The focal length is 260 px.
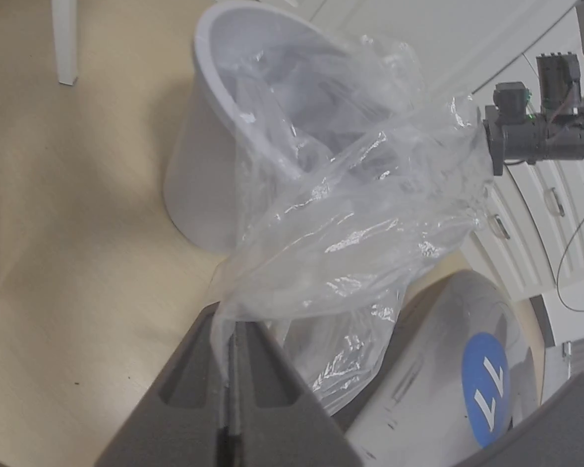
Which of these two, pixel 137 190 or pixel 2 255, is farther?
pixel 137 190

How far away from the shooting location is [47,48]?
0.759 feet

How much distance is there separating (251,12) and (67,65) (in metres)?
0.29

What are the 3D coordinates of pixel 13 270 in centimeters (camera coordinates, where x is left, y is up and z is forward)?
(29.9, -6.3, 18.3)

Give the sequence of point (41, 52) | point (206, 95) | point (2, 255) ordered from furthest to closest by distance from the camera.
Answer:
point (41, 52)
point (2, 255)
point (206, 95)

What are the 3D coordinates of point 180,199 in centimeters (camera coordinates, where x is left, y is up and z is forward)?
(12.2, 3.5, 26.3)

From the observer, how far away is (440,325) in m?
0.20

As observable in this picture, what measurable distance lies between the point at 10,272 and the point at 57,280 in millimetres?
58

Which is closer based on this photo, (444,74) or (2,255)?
(2,255)

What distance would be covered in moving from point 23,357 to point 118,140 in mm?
309

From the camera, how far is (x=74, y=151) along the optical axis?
0.821ft

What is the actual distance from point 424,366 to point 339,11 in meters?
0.67

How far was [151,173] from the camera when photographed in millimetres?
316

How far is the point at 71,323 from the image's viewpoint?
217mm

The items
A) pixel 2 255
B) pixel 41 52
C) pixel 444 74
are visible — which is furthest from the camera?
pixel 444 74

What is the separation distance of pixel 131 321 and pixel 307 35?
0.38 meters

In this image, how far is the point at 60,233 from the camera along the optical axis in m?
0.23

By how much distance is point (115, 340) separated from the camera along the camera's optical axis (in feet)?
0.80

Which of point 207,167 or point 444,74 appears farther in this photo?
point 444,74

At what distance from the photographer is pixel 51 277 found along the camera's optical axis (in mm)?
212

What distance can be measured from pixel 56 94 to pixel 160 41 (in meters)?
0.26

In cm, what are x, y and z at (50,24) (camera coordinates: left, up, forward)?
(44.2, 38.3, 23.4)

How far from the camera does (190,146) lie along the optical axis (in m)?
0.20
